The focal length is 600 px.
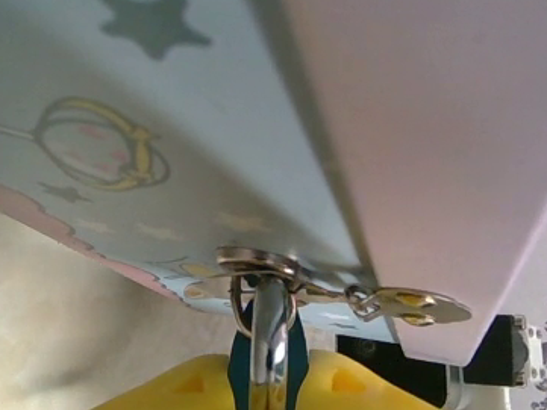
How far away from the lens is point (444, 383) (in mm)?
196

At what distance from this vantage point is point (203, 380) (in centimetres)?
8.3

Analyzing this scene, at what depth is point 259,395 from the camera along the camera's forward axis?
0.250 feet

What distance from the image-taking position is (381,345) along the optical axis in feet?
0.685

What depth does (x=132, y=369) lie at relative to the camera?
0.169 meters

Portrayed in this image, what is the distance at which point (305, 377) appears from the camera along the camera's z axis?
84 mm

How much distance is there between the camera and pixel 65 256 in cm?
13.1

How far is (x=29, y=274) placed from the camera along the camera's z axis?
121mm

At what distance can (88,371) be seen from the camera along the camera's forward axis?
0.148m
